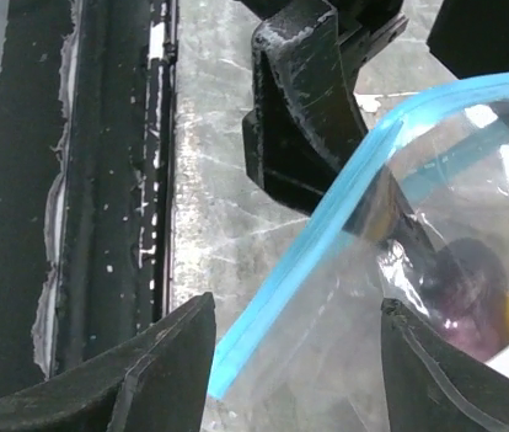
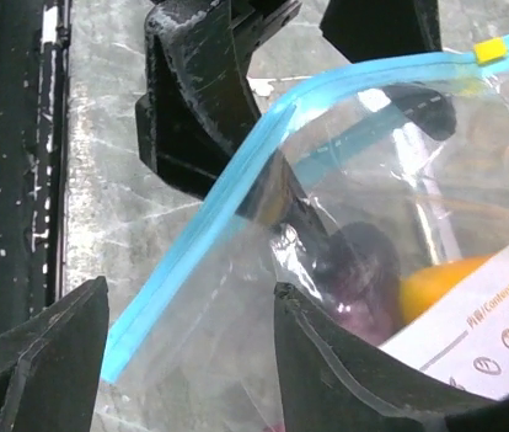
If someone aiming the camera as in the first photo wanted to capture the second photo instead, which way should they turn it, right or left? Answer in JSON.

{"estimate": "right"}

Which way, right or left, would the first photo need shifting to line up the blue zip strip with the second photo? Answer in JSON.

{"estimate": "left"}

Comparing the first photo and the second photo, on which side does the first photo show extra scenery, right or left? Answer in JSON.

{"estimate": "left"}

